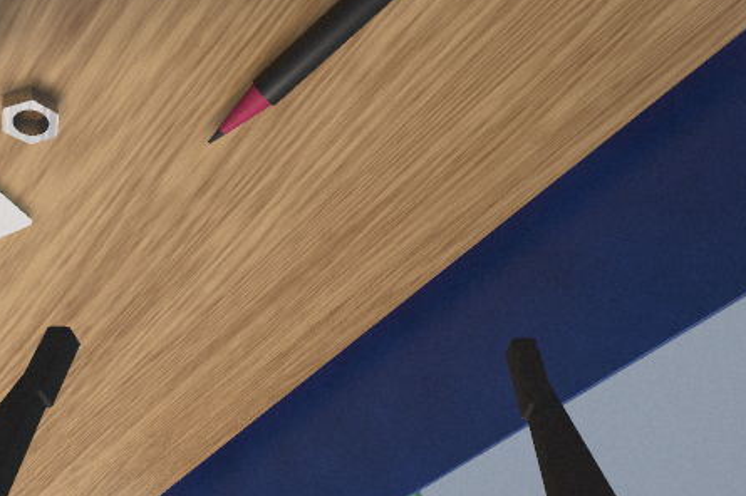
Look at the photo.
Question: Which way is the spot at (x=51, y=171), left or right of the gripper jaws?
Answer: left

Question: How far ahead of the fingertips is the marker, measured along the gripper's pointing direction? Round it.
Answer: roughly 12 cm

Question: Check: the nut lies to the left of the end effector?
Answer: yes

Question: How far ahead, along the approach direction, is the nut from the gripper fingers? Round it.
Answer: roughly 8 cm

